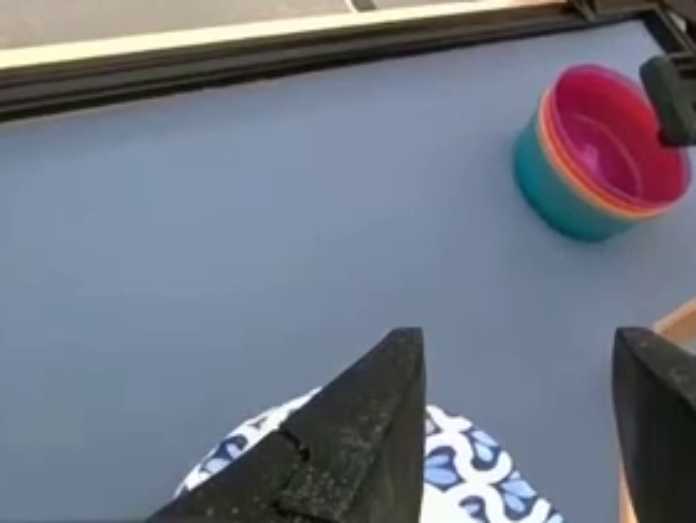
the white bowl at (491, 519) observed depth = 0.370 meters
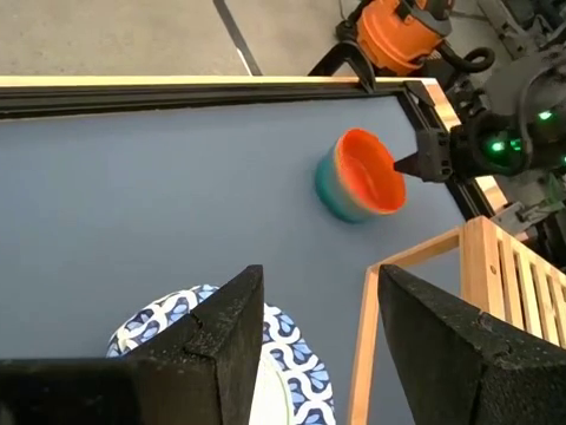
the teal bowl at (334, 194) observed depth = 0.491 meters
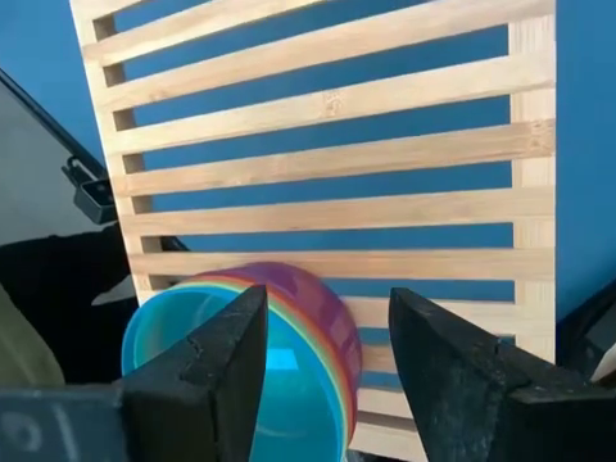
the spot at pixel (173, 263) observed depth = 0.270 meters
